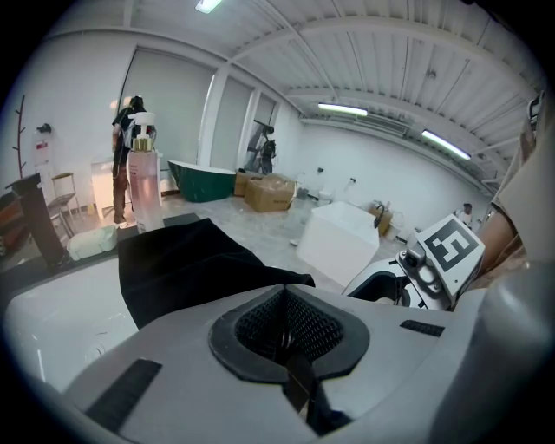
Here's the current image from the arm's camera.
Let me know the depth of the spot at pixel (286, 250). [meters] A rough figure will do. Its depth is about 1.61 meters.
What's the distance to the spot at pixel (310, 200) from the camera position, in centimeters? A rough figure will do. Around 418 centimeters.
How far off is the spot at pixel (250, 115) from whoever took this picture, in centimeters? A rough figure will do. Estimated at 260 centimeters.
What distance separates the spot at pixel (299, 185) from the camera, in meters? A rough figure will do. The camera is 4.44 meters from the spot at pixel (299, 185).
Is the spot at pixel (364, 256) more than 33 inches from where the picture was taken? yes
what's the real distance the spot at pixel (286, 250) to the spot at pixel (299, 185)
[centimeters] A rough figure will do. approx 330 centimeters
